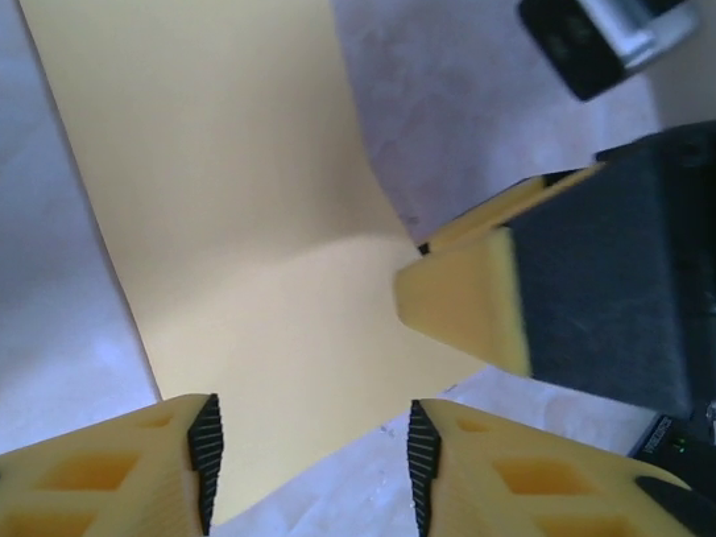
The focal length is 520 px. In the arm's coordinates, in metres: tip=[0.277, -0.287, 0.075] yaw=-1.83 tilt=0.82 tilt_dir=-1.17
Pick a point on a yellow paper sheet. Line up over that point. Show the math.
Yellow paper sheet: at (181, 24)
Where the gripper would land: (165, 358)
Offset right in the image: about 0.003 m
Offset up in the image: about 0.093 m
Image right, in the arm's axes = (cos(yaw), sin(yaw)) = (cos(-1.83), sin(-1.83)) = (-0.256, -0.967)
Image up, in the arm's axes = (-sin(yaw), cos(yaw)) = (0.967, -0.256)
Move = offset right * image right + offset up * image up = 0.003 * (-0.256, -0.967) + 0.093 * (0.967, -0.256) = (0.089, -0.027) m
Goal = tip + move = (0.277, -0.287) + (0.089, -0.027) = (0.366, -0.314) m
Distance to move = sqrt(0.089^2 + (-0.027)^2) = 0.093 m
Already lined up (within 0.02 m)? 0.093 >= 0.02, so no
